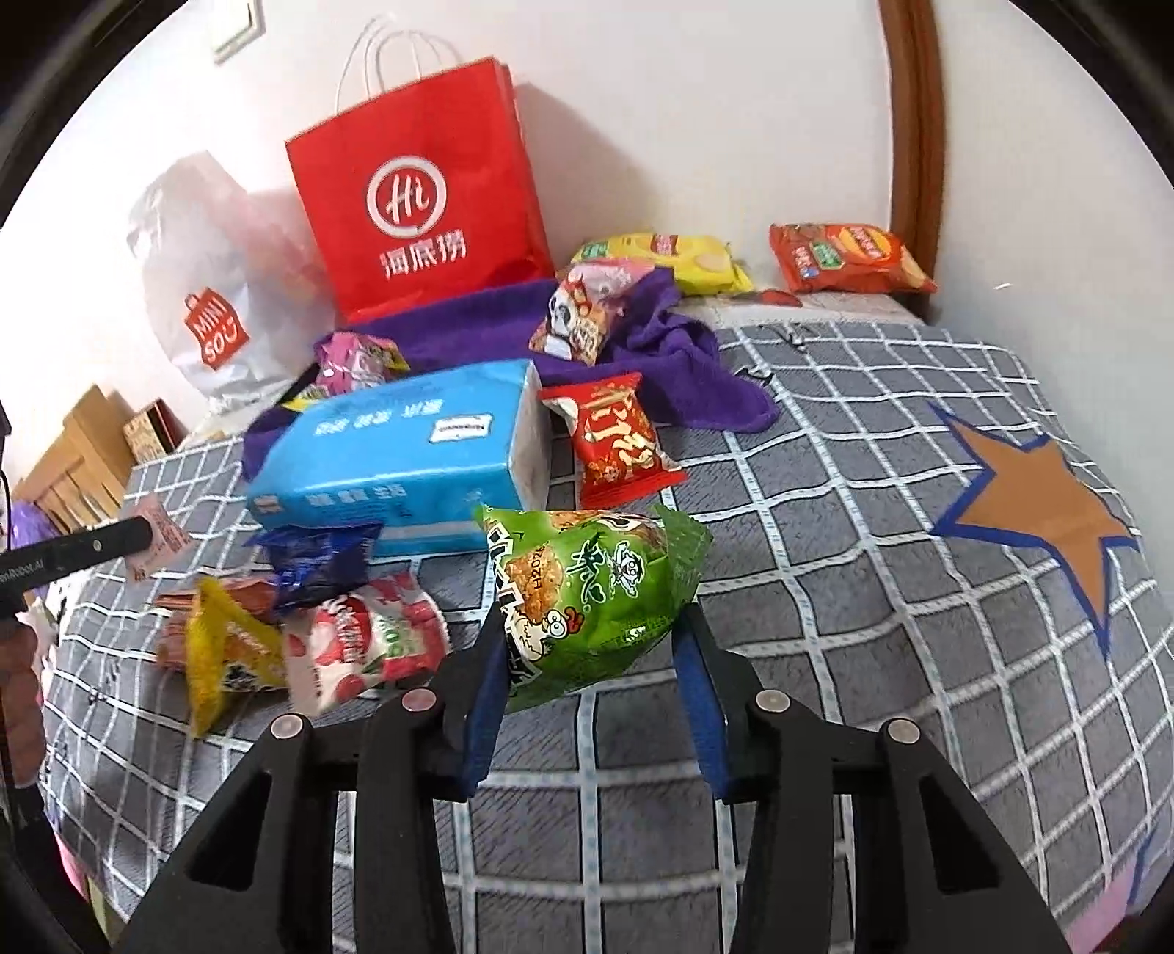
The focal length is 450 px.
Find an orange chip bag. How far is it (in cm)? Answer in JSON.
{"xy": [817, 256], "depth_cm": 39.5}
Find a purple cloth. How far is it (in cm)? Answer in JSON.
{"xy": [687, 389], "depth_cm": 24.4}
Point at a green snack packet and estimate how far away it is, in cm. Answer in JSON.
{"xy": [593, 588], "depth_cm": 9.8}
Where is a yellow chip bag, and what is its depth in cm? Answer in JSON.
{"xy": [703, 266], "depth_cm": 39.3}
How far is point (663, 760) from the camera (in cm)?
12.6
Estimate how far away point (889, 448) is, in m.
0.215
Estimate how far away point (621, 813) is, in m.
0.116
